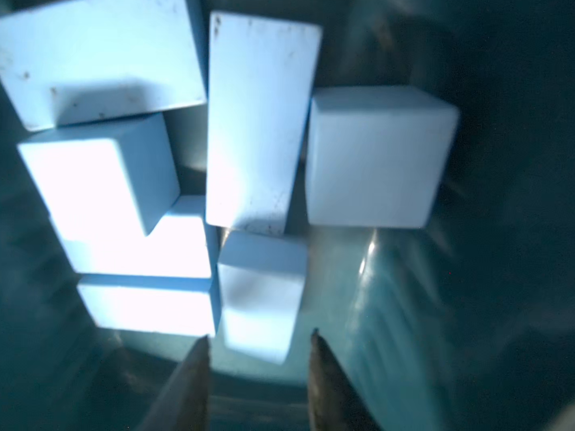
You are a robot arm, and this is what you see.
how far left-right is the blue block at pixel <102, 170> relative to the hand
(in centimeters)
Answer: Left: 4.1 centimeters
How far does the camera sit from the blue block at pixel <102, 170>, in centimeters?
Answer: 7.2 centimeters
